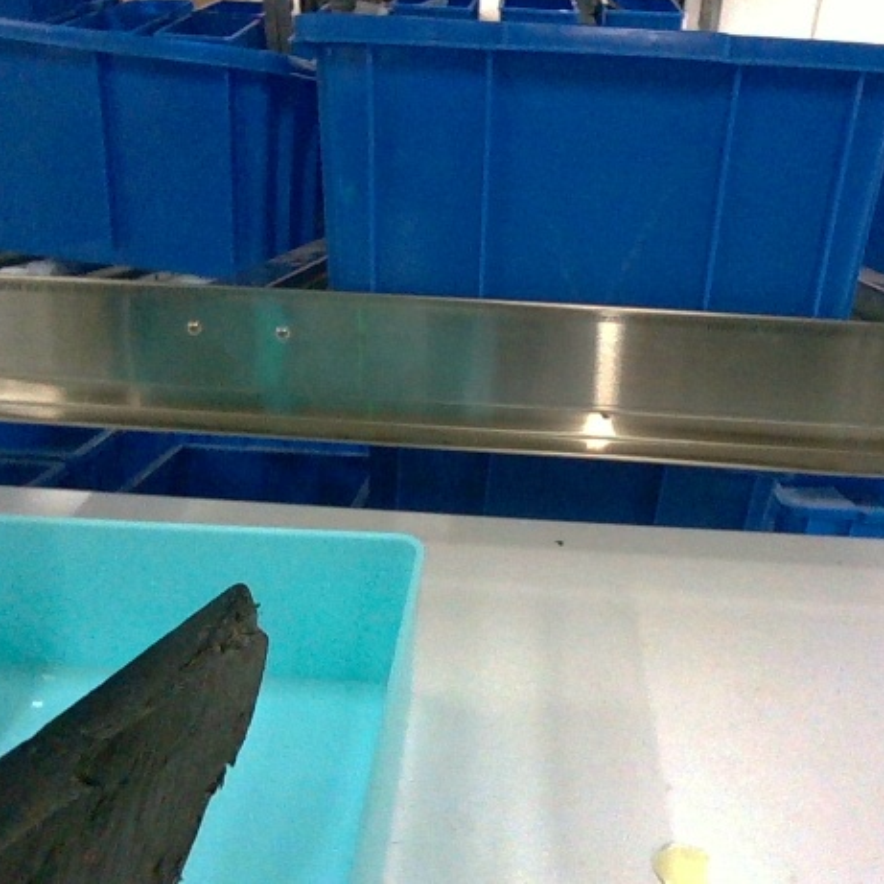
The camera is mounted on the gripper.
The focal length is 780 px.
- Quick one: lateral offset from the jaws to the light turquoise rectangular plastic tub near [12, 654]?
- Left by 28.5 centimeters
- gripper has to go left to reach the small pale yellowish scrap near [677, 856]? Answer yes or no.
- No
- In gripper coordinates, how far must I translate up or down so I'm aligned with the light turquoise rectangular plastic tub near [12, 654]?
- Down by 24.1 centimeters
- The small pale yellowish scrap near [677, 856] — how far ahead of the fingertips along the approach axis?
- 13.1 centimeters
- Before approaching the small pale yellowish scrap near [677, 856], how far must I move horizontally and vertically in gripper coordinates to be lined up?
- Right by 6.3 centimeters and down by 26.6 centimeters
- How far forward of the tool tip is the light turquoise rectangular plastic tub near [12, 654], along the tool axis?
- 22.3 centimeters
